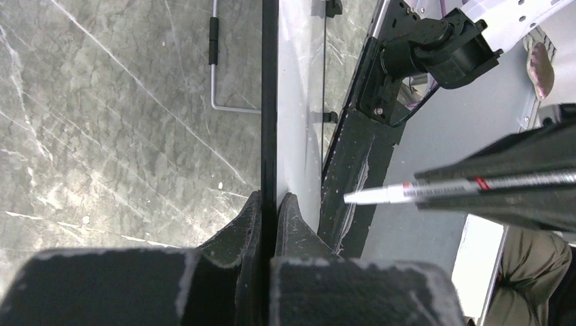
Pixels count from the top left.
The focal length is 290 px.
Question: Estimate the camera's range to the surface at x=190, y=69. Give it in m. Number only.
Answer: 0.333

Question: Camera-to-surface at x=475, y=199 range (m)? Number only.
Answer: 0.142

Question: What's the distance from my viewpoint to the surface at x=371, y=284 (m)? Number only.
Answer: 0.034

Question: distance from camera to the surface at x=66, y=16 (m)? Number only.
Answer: 0.276

